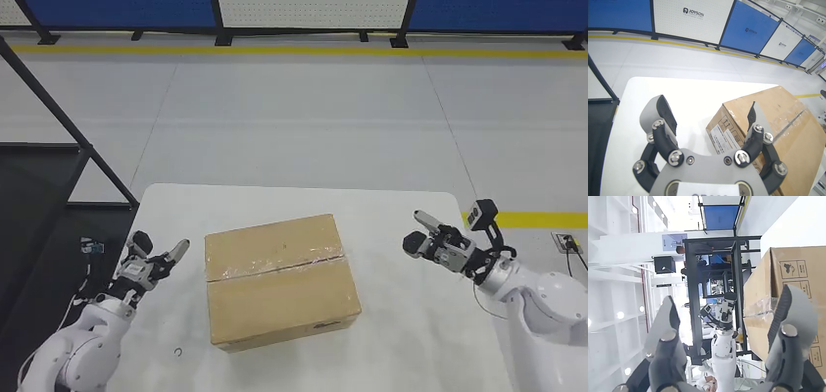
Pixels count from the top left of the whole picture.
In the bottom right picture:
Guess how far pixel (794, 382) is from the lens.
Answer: 6.2 centimetres
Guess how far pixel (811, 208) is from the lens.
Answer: 33.8 centimetres
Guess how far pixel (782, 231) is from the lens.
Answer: 52.6 centimetres
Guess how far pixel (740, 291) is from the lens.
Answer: 98.9 centimetres
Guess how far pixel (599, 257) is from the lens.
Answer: 384.7 centimetres
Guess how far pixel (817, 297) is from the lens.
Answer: 24.1 centimetres
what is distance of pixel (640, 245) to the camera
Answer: 375.9 centimetres
